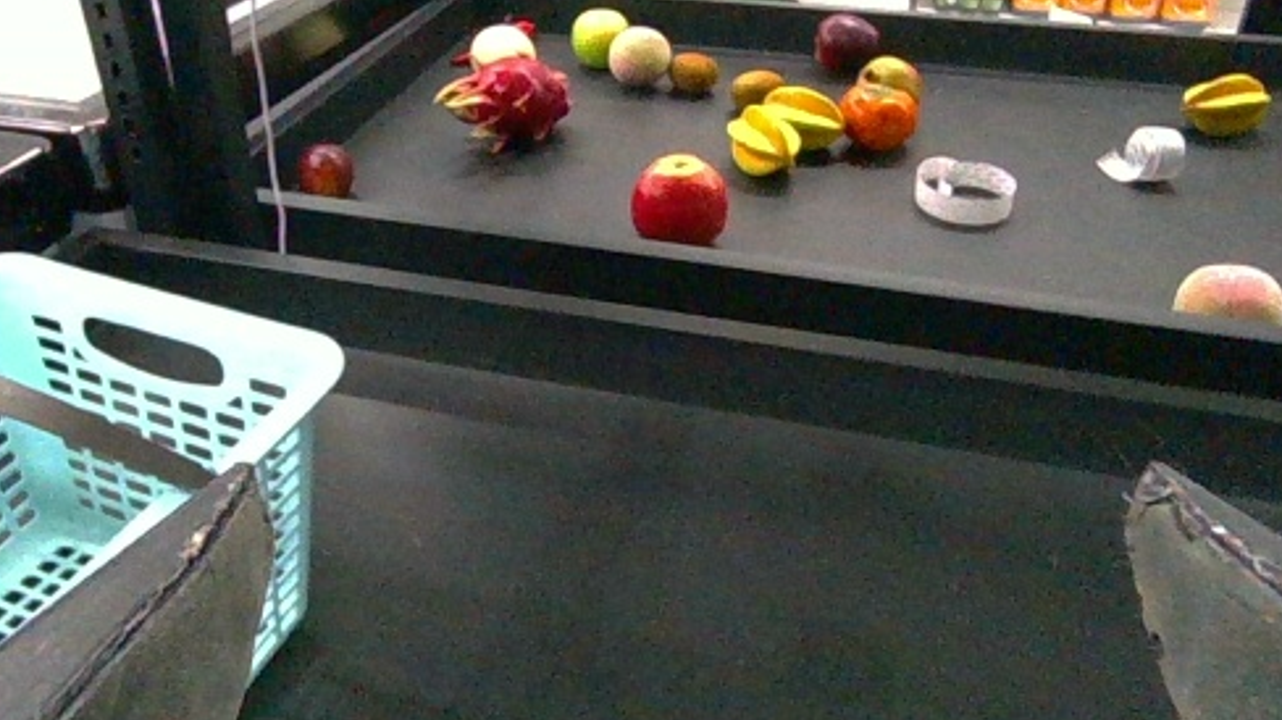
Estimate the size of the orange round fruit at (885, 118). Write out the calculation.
Actual span ≈ 8.1 cm
Edges: (844, 118), (918, 118)
Span in the image = 918 − 844 = 74 px
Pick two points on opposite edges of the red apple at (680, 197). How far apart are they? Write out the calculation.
Actual span ≈ 8.7 cm
Edges: (635, 192), (726, 203)
Span in the image = √((726 − 635)² + (203 − 192)²) = 92 px
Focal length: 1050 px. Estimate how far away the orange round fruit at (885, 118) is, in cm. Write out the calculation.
Depth = focal length × actual span ÷ span in the image = 1050 × 8.1 ÷ 74 = 114.9 cm
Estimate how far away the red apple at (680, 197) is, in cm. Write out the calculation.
Depth = focal length × actual span ÷ span in the image = 1050 × 8.7 ÷ 92 = 99.3 cm
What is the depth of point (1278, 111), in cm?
125.0
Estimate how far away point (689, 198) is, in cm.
97.8
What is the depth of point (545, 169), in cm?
114.4
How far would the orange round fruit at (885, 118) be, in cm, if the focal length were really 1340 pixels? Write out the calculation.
Depth = focal length × actual span ÷ span in the image = 1340 × 8.1 ÷ 74 = 146.7 cm
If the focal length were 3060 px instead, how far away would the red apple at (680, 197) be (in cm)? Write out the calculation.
Depth = focal length × actual span ÷ span in the image = 3060 × 8.7 ÷ 92 = 289.4 cm
